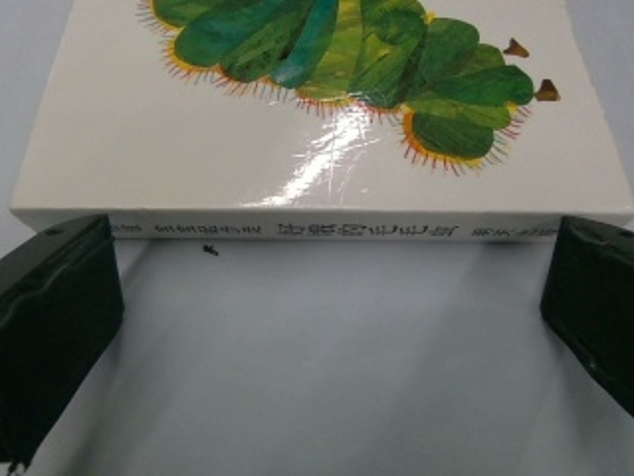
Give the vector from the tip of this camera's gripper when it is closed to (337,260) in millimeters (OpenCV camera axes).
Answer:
(-2, -2, -13)

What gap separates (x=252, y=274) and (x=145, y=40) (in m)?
0.063

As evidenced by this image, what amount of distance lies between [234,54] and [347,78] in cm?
2.8

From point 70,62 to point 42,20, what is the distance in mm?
43

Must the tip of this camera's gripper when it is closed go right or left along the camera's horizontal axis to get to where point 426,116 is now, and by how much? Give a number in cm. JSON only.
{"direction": "right", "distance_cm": 1.8}

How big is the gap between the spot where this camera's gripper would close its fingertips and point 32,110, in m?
0.094

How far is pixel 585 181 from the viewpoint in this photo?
0.092 m

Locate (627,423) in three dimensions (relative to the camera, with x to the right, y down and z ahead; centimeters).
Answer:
(6.3, 3.8, 8.9)

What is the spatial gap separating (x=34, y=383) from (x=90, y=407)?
2.9 centimetres

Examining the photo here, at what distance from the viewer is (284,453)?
84mm

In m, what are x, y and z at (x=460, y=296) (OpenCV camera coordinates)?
(0.032, 0.013, 0.098)

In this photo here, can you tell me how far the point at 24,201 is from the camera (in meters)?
0.078

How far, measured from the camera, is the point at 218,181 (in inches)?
3.50

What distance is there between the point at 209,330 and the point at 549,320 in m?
0.073

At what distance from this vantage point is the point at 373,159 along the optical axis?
3.63 inches

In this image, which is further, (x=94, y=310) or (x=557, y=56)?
(x=557, y=56)

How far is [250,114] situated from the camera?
96 millimetres

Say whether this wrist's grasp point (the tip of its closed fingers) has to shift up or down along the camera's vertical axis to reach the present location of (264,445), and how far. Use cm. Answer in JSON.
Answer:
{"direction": "down", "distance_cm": 3.3}

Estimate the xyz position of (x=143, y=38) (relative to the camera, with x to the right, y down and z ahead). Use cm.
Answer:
(-4.3, -4.9, 10.5)

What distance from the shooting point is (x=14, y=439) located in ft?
0.189

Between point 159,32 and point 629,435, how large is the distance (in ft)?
0.453

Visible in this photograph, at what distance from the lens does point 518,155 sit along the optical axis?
9.4 centimetres

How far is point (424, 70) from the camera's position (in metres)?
0.102
